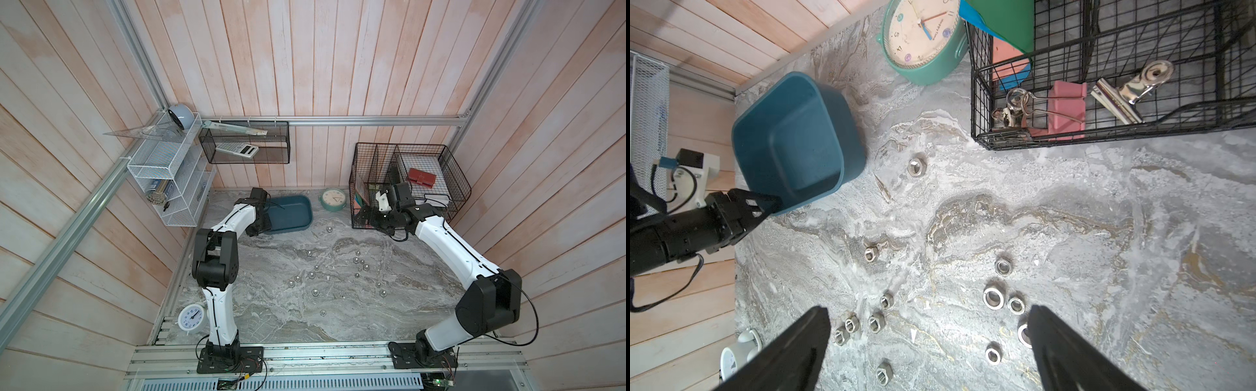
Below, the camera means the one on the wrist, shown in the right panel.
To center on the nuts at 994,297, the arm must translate right.
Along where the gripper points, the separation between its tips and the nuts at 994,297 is 122 mm.
